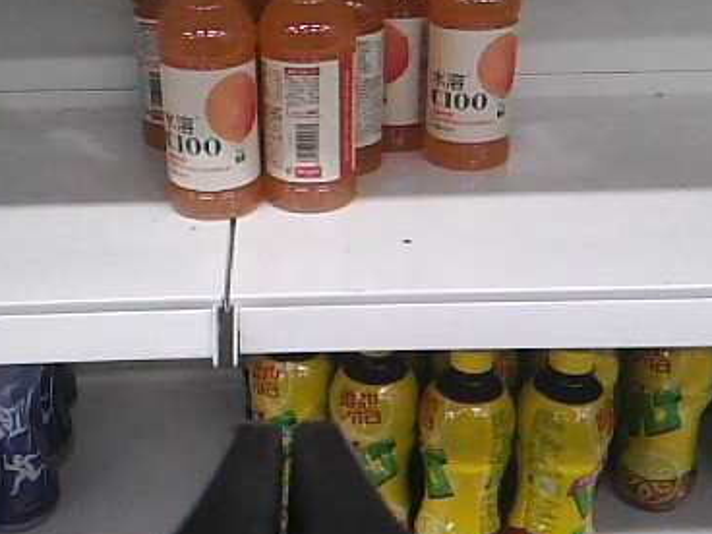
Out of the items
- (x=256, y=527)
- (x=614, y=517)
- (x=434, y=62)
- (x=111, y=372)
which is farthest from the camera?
(x=111, y=372)

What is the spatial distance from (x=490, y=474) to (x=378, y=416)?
89 mm

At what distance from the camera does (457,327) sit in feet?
1.82

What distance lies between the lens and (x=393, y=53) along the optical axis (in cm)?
70.1

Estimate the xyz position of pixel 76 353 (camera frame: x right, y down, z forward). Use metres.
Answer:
(-0.159, 0.049, 0.534)

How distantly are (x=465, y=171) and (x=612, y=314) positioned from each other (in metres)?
0.19

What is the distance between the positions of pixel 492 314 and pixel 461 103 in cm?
20.0

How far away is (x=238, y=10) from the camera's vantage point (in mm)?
589

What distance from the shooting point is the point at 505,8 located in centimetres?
66.6

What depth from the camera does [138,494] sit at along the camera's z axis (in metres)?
0.83

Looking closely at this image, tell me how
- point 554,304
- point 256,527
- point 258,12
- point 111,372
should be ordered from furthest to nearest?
point 111,372 → point 258,12 → point 554,304 → point 256,527

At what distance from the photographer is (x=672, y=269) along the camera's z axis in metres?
0.58

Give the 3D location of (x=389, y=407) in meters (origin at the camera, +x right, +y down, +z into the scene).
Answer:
(0.024, 0.101, 0.696)

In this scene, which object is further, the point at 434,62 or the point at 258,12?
the point at 434,62

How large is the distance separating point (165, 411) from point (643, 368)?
446 mm

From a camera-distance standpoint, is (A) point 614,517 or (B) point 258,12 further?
(A) point 614,517

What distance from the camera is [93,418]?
36.09 inches

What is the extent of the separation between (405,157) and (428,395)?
0.597ft

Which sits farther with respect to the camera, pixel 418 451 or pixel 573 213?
pixel 418 451

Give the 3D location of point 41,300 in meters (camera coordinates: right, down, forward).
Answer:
(-0.181, 0.020, 0.540)

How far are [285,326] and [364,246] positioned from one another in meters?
0.09

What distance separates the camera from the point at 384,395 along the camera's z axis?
0.69 m

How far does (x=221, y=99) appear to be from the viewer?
0.59 m
